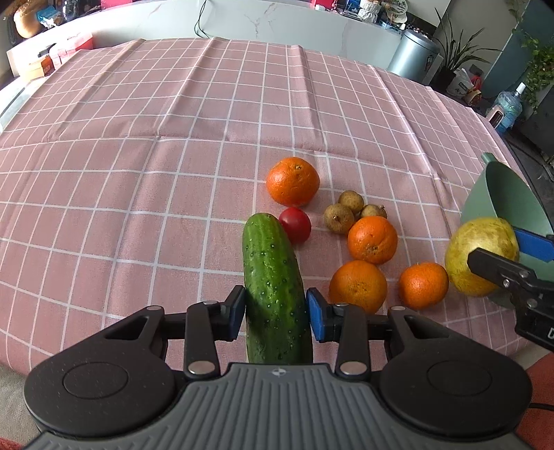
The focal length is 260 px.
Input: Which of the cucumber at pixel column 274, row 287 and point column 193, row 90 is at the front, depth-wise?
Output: the cucumber at pixel column 274, row 287
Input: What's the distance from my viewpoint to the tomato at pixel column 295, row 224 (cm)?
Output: 20.7 centimeters
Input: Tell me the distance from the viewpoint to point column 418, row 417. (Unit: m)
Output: 0.038 meters
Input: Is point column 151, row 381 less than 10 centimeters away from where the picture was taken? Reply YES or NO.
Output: YES
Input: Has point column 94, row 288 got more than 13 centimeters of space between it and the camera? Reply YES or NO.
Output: YES
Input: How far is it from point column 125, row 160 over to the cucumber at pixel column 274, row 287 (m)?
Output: 0.214 meters
